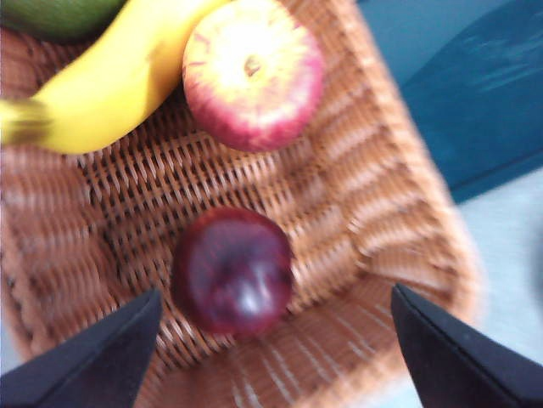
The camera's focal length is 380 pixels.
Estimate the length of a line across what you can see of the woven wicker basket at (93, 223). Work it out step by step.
True size: about 19.6 cm
Edge pixels: (19, 348), (424, 149)
Size in pixels = sqrt((424 - 19)^2 + (348 - 149)^2) = 451 px
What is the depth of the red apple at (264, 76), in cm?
17.5
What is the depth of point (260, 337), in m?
0.219
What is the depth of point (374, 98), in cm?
19.3
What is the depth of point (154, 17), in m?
0.186
